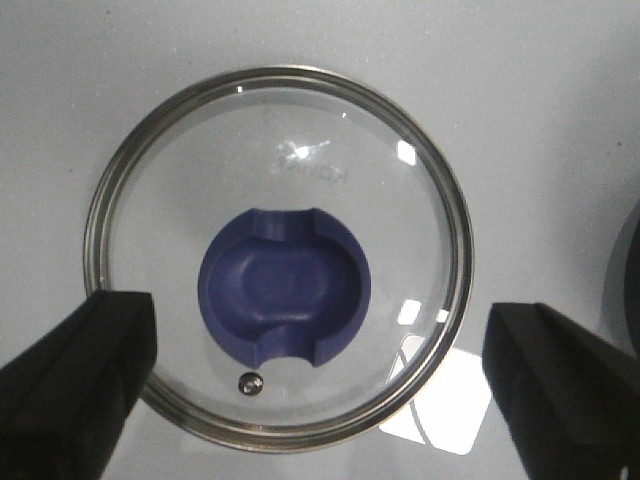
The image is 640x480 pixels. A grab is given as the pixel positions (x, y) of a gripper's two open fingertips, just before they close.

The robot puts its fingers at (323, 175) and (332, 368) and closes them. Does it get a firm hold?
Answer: Yes

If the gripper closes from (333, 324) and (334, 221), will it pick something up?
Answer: No

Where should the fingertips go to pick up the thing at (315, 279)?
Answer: [[179, 274], [388, 273]]

